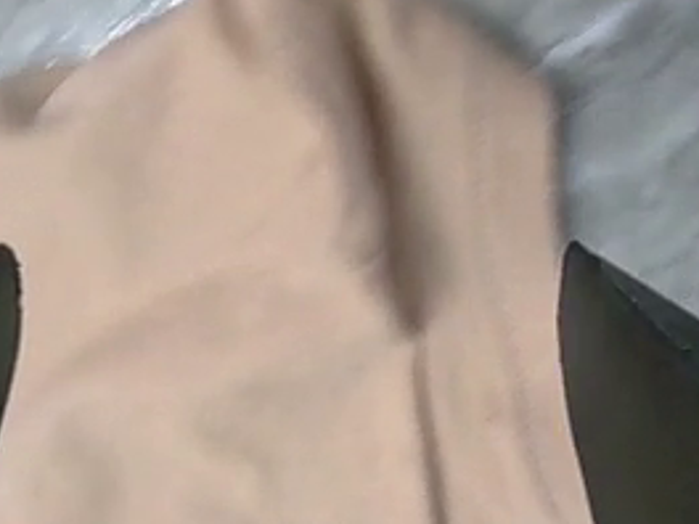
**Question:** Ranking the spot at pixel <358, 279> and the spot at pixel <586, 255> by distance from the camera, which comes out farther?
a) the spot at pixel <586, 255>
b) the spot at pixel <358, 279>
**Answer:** b

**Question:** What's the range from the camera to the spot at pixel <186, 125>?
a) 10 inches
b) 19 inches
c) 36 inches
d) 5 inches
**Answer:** a

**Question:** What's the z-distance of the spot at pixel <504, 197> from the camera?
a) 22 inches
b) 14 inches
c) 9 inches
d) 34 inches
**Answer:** c

